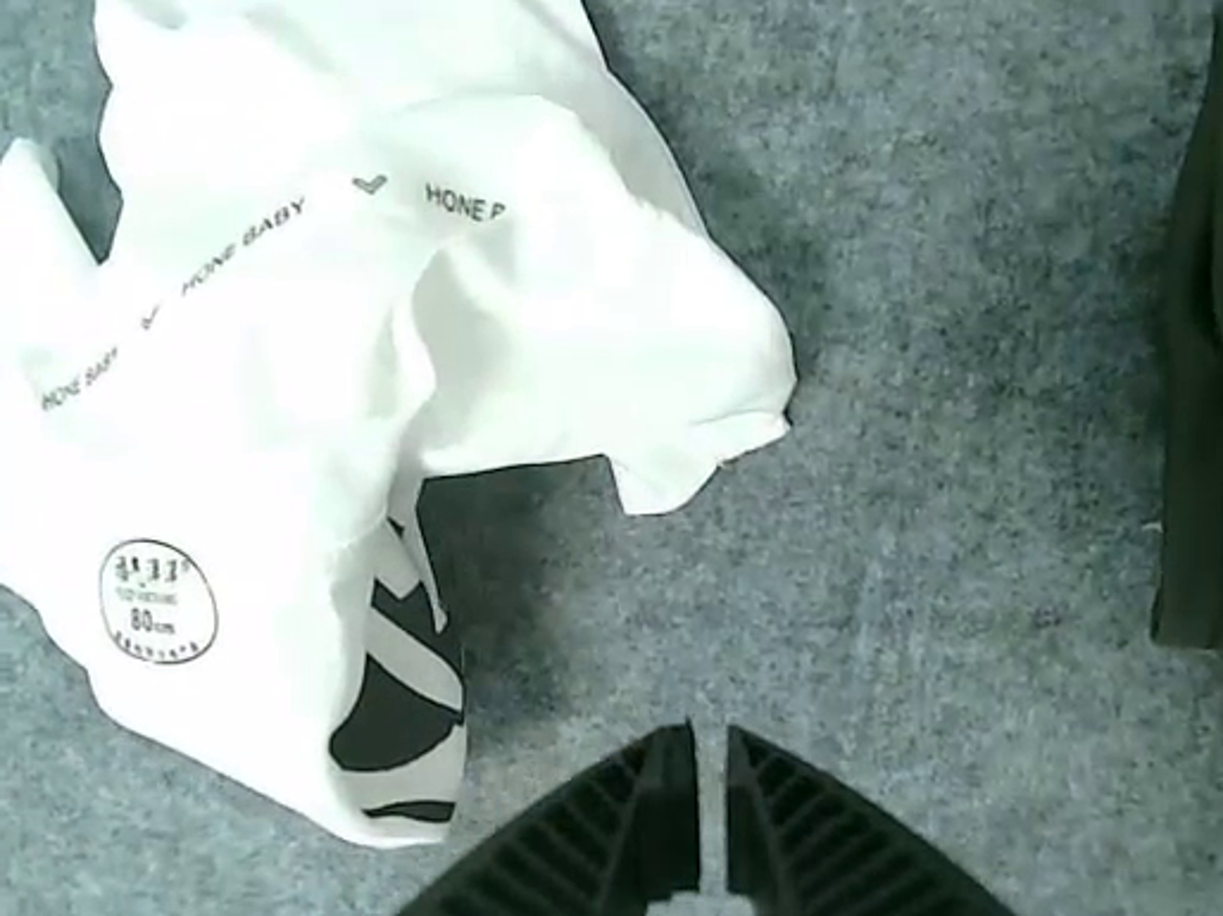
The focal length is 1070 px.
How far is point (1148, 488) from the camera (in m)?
0.234
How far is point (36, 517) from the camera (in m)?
0.202
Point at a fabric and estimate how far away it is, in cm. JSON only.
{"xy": [415, 255], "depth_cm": 18.3}
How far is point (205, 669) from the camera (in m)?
0.182
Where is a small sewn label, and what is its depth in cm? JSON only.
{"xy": [155, 595], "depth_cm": 18.3}
